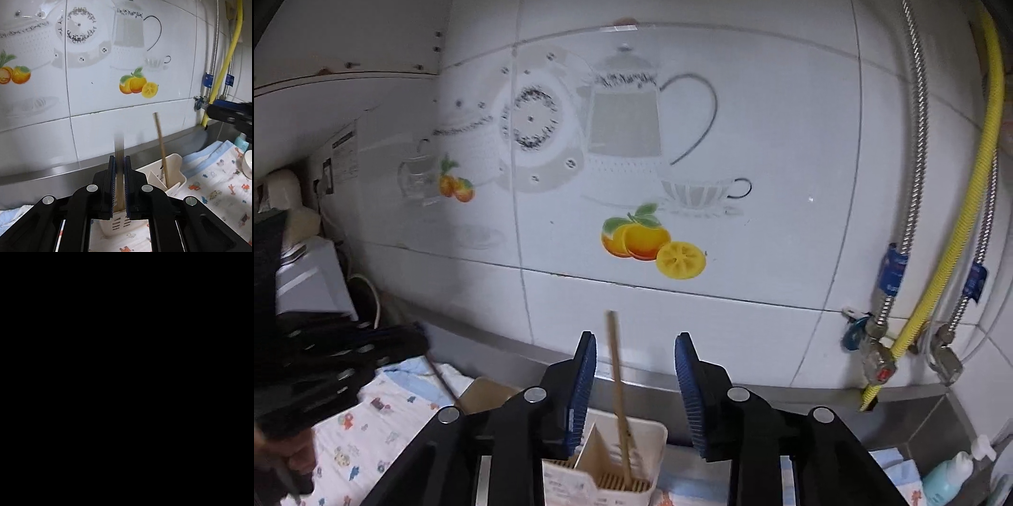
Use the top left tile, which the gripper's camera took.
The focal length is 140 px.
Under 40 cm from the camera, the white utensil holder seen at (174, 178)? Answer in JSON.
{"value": true}
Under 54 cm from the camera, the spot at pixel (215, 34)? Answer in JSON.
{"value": true}
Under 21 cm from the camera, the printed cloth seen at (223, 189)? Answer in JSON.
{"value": false}
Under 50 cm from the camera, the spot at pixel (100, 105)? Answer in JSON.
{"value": true}
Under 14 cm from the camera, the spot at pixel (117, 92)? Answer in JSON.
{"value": false}
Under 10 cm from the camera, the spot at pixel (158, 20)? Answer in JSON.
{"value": false}
